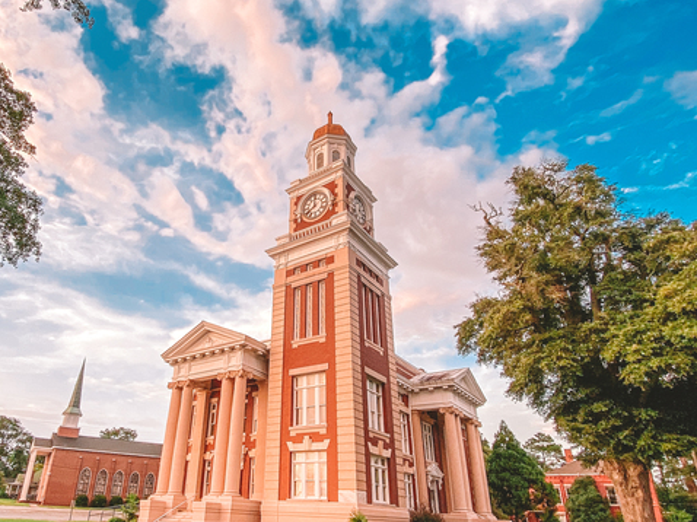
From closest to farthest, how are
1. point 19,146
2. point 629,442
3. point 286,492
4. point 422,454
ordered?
point 19,146 → point 629,442 → point 286,492 → point 422,454

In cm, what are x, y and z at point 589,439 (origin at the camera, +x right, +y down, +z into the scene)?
(777, 600, 1735)

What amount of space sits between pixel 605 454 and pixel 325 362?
41.4 feet

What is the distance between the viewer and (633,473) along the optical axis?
707 inches

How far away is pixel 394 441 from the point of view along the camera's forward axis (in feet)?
89.6

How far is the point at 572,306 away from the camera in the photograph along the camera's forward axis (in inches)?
749

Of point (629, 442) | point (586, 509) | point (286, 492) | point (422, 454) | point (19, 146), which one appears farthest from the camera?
point (586, 509)

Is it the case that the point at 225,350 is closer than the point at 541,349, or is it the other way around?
the point at 541,349

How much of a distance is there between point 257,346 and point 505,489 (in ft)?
94.4

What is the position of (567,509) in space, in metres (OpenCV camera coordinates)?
(21.08, 24.77, 50.98)

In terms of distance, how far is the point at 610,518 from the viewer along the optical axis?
162 ft

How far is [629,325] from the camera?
51.6ft

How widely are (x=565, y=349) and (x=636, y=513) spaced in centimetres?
623

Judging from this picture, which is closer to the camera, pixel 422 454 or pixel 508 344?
pixel 508 344

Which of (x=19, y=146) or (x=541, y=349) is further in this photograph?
(x=541, y=349)

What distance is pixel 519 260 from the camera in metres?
19.1

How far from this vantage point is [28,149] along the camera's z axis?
413 inches

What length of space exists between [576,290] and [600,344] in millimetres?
2979

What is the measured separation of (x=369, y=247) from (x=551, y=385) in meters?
13.9

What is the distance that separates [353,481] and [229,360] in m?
9.57

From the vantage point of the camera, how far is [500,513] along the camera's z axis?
1748 inches

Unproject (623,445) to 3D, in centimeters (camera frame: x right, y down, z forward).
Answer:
(874, 612, 1728)

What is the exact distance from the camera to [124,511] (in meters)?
32.8
